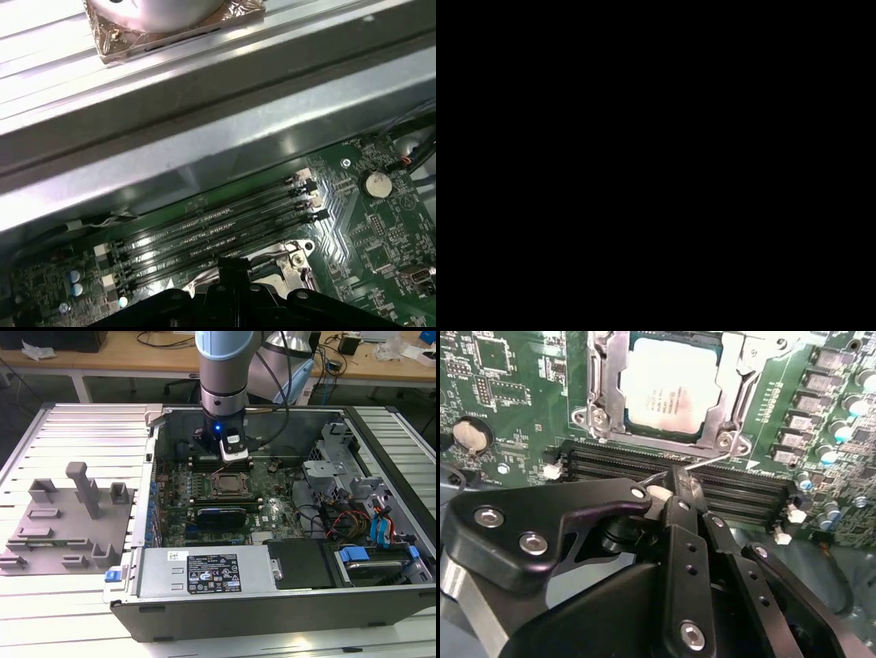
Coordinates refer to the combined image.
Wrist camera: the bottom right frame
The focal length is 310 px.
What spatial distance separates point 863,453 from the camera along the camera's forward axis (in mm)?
174

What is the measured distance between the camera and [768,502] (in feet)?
0.656

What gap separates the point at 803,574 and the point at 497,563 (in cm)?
18.9

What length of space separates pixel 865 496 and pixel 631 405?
0.155 metres

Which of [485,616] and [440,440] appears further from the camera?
[440,440]

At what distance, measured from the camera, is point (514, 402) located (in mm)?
177

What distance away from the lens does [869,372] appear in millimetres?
145

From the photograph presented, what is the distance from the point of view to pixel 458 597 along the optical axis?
0.069 m

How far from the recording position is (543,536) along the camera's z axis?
0.238 ft

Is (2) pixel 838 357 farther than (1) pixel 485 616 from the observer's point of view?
Yes

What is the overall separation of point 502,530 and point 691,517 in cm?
6.7

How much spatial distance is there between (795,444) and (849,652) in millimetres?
113

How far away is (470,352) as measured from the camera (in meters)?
0.162

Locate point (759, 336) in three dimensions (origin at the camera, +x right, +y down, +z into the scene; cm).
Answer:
(4.6, -7.2, 14.1)

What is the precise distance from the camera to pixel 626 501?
0.338 ft

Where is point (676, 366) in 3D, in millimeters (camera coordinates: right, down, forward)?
(9, -61, 148)

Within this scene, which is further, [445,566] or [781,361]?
[781,361]

